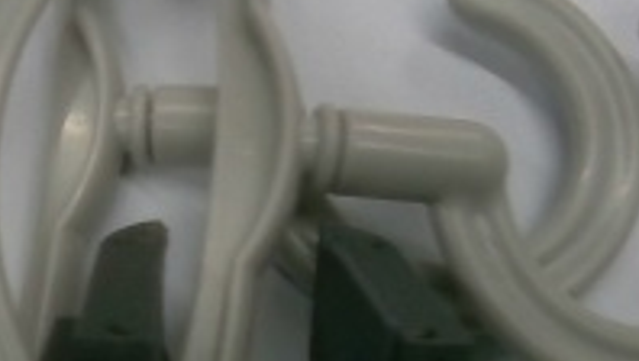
The depth at the spot at pixel column 576, row 201 is 12 centimeters.
The hooks at pixel column 624, row 169 have a depth from the camera of 12 centimeters.
From the hooks at pixel column 624, row 169 to the spot at pixel column 576, row 201 it is 1 centimeter.
The extra depth of the spot at pixel column 637, row 253 over the spot at pixel column 443, row 195 is 3 centimeters.
The camera's distance to the spot at pixel column 392, row 11 is greater than its distance to the spot at pixel column 227, row 133 by 5 centimeters.
By my estimate, the spot at pixel column 201, row 195 is 11 centimeters from the camera.
